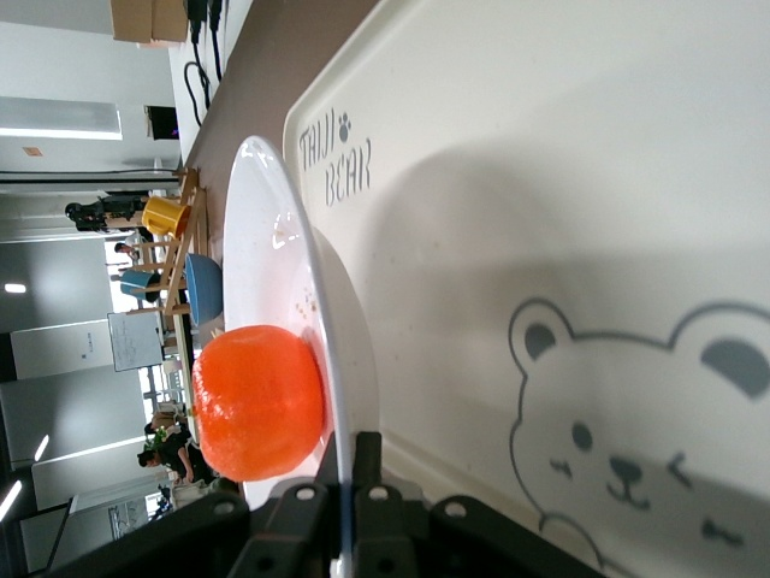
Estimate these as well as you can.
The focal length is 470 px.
[request] Set the gripper width for the orange: how wide is it?
Options: 5.2 cm | 10.1 cm
[reply] 5.2 cm
